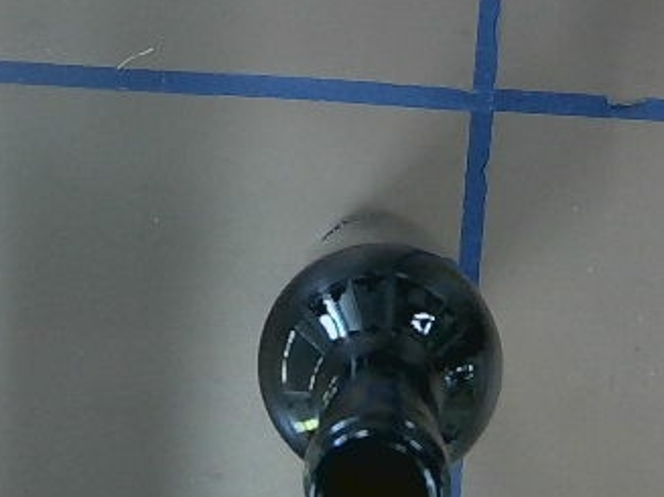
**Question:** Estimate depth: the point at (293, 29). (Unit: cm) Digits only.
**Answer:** 41.2

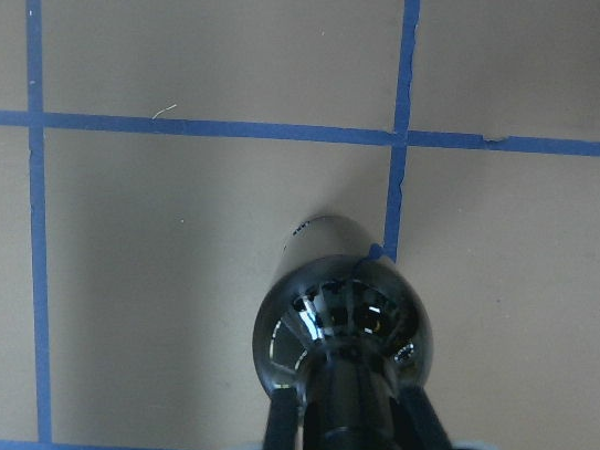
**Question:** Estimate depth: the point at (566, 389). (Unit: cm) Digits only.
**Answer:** 36.1

